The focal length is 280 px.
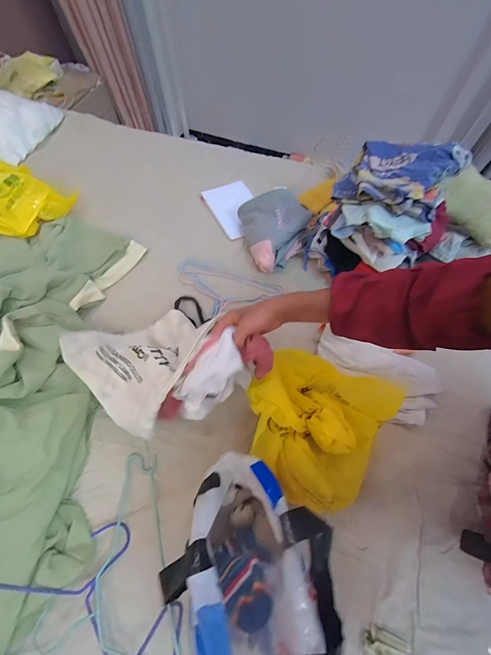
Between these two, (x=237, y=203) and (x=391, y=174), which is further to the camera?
(x=237, y=203)

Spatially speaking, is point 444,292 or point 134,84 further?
point 134,84

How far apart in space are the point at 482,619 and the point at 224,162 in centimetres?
137.5

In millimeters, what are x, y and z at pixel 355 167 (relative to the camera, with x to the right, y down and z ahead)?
(235, -343, 596)

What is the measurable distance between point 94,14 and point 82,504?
6.492 ft

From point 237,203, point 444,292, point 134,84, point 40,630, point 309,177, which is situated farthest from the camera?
point 134,84

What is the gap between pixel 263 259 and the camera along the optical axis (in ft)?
2.299

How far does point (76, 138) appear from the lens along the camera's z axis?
38.87 inches

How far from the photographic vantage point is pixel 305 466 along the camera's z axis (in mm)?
462

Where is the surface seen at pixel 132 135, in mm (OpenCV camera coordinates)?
(-424, -718, 1041)

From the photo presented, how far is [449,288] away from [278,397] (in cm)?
29.2

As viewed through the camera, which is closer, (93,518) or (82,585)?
(82,585)

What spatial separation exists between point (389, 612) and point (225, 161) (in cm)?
131.3

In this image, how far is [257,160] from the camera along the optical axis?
3.392 ft

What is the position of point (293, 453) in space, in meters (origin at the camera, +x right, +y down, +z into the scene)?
(0.082, 0.214, 0.471)

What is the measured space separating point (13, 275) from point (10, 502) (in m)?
0.454

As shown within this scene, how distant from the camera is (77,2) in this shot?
1.264 m

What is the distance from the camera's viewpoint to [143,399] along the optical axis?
44.4 centimetres

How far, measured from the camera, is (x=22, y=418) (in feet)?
1.776

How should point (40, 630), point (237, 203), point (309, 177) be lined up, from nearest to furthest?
point (40, 630)
point (237, 203)
point (309, 177)

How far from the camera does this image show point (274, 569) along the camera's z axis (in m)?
0.394

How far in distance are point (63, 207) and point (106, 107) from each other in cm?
115.1

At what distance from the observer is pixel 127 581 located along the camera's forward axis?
0.482m
